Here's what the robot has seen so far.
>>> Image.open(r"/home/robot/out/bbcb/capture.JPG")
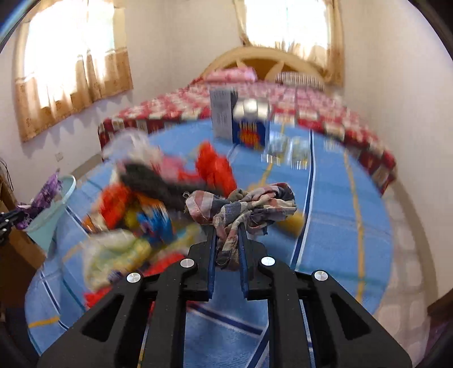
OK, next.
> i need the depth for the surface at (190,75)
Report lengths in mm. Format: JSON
{"value_mm": 2435}
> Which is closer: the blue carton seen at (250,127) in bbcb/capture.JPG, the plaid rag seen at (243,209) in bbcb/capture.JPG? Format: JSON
{"value": "plaid rag"}
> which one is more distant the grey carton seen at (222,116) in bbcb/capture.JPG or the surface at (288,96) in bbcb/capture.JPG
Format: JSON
{"value": "surface at (288,96) in bbcb/capture.JPG"}
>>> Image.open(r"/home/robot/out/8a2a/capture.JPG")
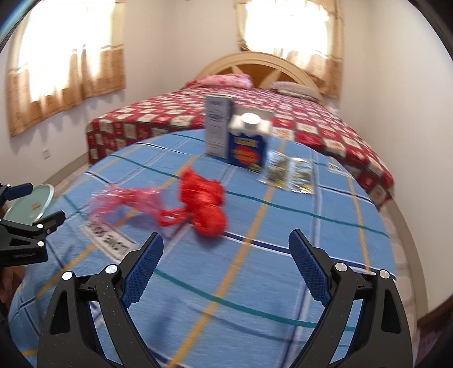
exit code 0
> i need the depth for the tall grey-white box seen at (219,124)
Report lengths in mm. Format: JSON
{"value_mm": 327}
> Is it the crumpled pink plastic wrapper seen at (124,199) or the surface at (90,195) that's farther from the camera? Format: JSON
{"value": "surface at (90,195)"}
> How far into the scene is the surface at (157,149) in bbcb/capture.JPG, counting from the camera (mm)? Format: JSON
{"value_mm": 221}
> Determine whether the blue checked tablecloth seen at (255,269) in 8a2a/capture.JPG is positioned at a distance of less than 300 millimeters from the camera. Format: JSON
{"value": true}
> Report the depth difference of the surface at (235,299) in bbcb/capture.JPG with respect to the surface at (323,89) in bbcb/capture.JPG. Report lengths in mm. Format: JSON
{"value_mm": -1546}
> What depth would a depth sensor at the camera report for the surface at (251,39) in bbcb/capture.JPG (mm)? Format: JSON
{"value_mm": 1826}
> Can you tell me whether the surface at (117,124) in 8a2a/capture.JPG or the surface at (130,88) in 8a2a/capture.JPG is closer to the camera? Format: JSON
{"value": "surface at (117,124) in 8a2a/capture.JPG"}
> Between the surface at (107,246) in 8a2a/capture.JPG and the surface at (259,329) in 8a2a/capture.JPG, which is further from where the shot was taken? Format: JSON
{"value": "surface at (107,246) in 8a2a/capture.JPG"}
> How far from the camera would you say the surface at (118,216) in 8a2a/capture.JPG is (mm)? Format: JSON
{"value_mm": 215}
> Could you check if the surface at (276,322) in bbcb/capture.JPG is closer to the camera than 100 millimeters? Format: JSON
{"value": true}
